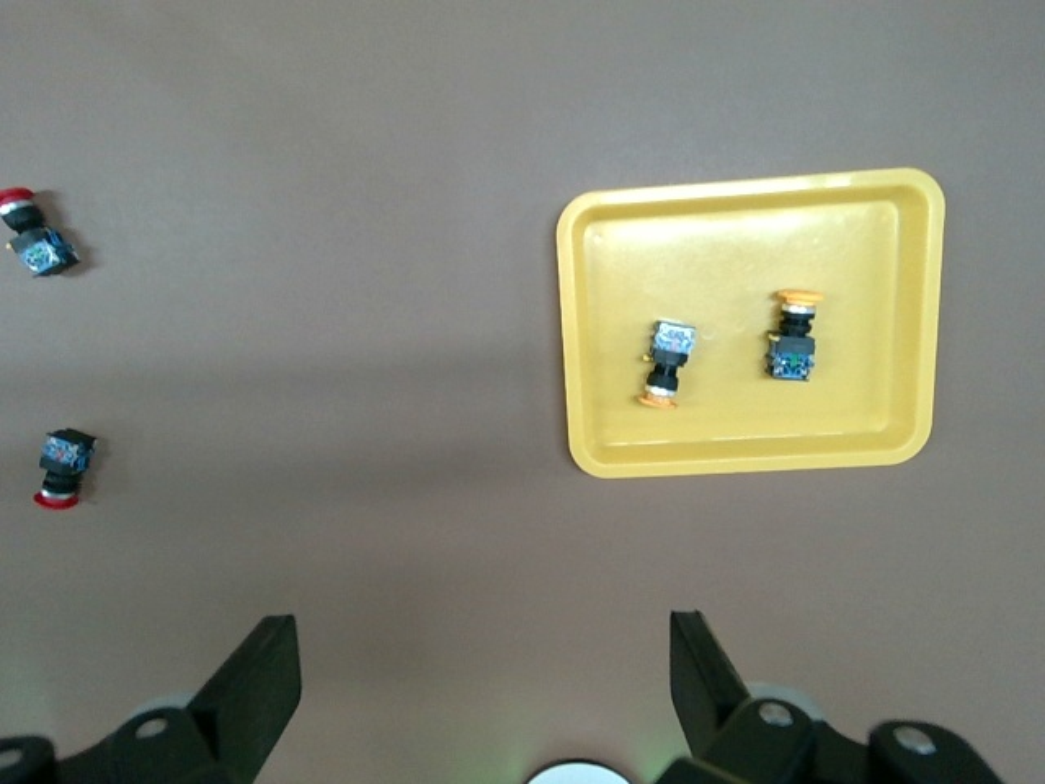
breadth of the yellow tray ... 13.1 inches.
